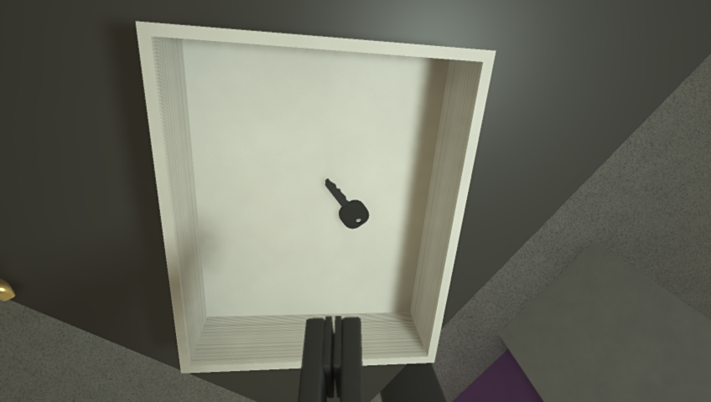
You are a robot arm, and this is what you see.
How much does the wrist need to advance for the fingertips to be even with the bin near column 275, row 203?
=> 13.8 centimetres.
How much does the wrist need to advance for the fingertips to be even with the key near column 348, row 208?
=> 14.0 centimetres.
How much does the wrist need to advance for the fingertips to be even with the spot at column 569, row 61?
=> 18.9 centimetres.
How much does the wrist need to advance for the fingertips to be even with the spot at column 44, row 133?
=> 14.0 centimetres.
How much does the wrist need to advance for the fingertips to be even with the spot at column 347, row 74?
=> 16.7 centimetres.
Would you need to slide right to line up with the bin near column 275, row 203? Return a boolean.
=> False
